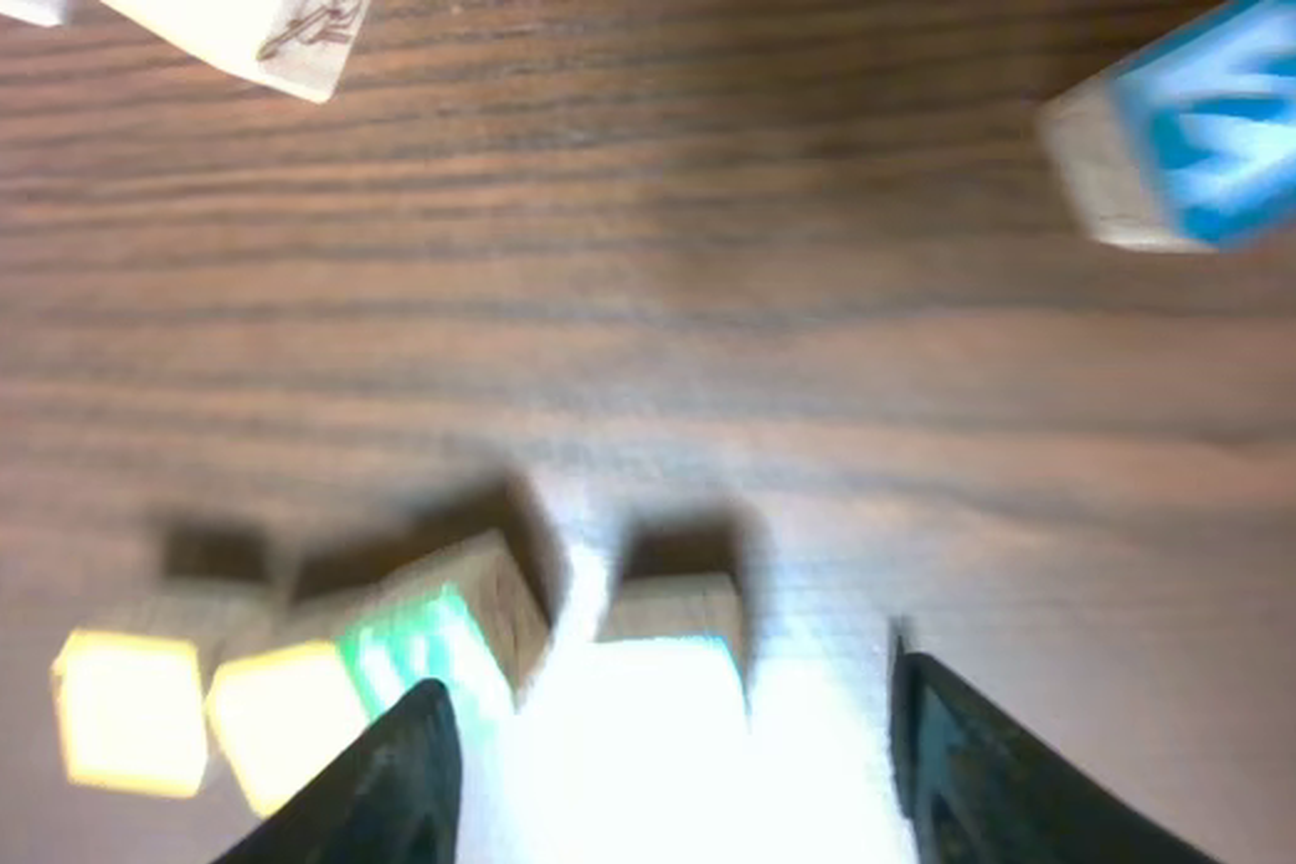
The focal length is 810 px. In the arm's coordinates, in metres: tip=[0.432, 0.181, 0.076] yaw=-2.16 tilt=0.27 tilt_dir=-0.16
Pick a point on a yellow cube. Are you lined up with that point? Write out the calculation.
Yellow cube: pixel (284, 706)
Spot straight below the gripper: (700, 536)
Gap right in the picture ~ -0.082 m
Gap up in the picture ~ -0.031 m
Picture right, in the arm's axes = (cos(yaw), sin(yaw)) = (cos(-2.16), sin(-2.16)) = (-0.556, -0.831)
Picture up, in the arm's axes = (-sin(yaw), cos(yaw)) = (0.831, -0.556)
Move = gap right * picture right + gap up * picture up = -0.082 * (-0.556, -0.831) + (-0.031) * (0.831, -0.556) = (0.020, 0.085) m
Target = tip + move = (0.432, 0.181) + (0.020, 0.085) = (0.452, 0.266) m
Distance to move = sqrt(0.020**2 + 0.085**2) = 0.087 m
Lined up (within 0.02 m)? 0.087 >= 0.02, so no
